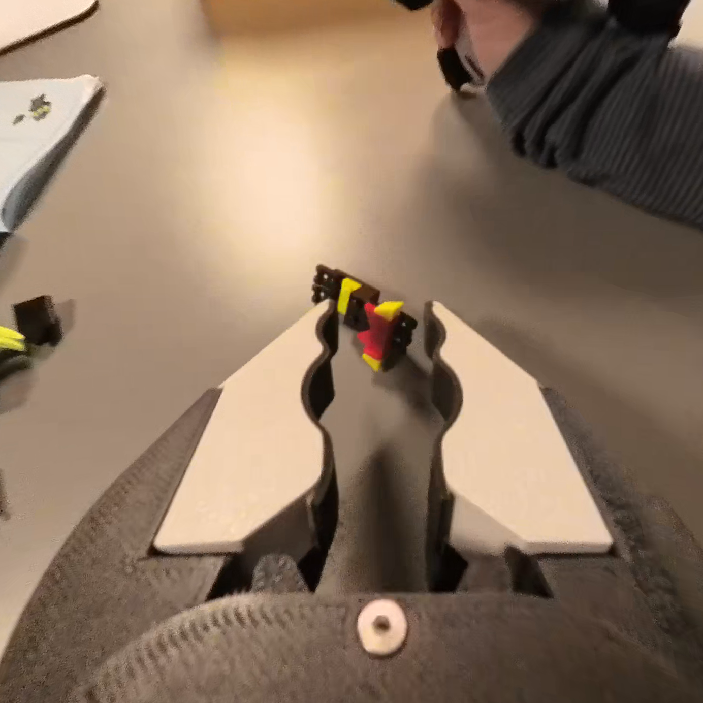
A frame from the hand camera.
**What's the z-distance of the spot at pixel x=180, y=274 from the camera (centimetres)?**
I'd estimate 21.1 centimetres.

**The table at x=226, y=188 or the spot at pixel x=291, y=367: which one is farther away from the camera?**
the table at x=226, y=188

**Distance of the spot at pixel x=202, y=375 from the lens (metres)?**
Looks like 0.184 metres.

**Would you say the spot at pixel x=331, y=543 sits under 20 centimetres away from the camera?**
Yes.

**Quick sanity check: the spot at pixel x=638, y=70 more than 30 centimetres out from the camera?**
No.

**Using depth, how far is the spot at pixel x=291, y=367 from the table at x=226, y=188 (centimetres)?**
Roughly 17.3 centimetres.

